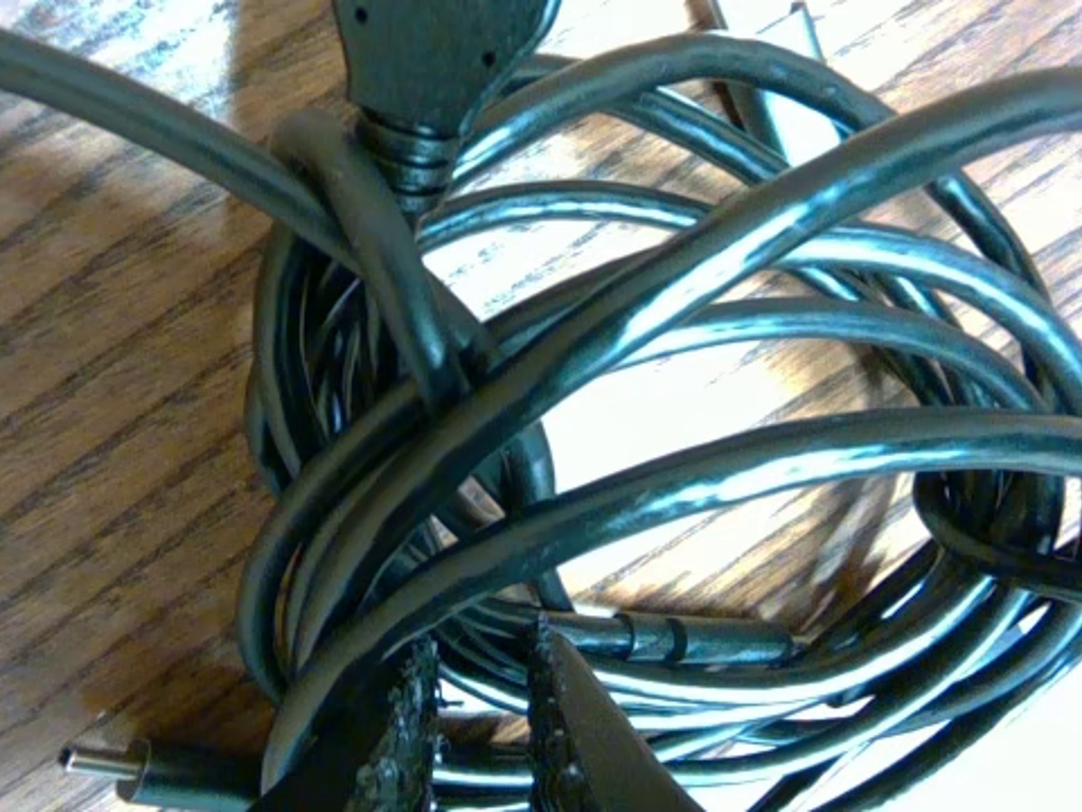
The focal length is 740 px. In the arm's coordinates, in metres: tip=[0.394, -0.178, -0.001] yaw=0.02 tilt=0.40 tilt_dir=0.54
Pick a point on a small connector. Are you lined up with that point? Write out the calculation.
Small connector: pixel (174, 777)
Where the gripper would land: (481, 667)
Error right in the image: about -0.038 m
Error up in the image: about -0.009 m
Image right, in the arm's axes = (cos(yaw), sin(yaw)) = (cos(0.02), sin(0.02)) = (1.000, 0.020)
Image up, in the arm's axes = (-sin(yaw), cos(yaw)) = (-0.020, 1.000)
Move = error right * image right + error up * image up = -0.038 * (1.000, 0.020) + (-0.009) * (-0.020, 1.000) = (-0.038, -0.010) m
New position = tip + move = (0.394, -0.178) + (-0.038, -0.010) = (0.356, -0.188) m
Length of the move = sqrt((-0.038)^2 + (-0.010)^2) = 0.039 m
Lined up (within 0.02 m)? 0.039 >= 0.02, so no
